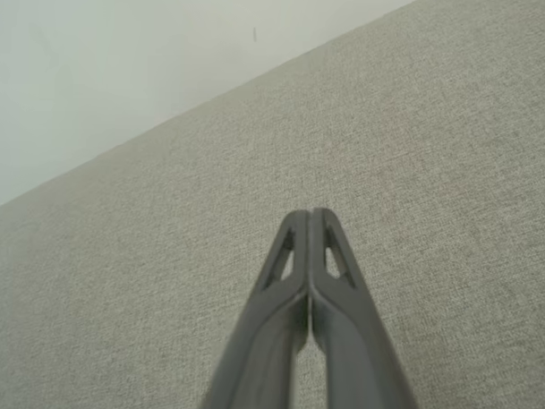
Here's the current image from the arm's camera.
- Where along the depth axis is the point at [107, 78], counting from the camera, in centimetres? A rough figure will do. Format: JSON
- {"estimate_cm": 67}
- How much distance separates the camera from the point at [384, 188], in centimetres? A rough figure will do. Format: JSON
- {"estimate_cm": 22}
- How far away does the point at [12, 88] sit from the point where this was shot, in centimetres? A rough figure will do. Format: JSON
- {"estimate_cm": 70}
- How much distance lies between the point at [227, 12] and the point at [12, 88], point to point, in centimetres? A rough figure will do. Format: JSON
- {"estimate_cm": 35}
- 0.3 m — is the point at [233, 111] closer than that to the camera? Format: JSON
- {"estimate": false}
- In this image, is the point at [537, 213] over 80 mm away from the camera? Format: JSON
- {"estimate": true}
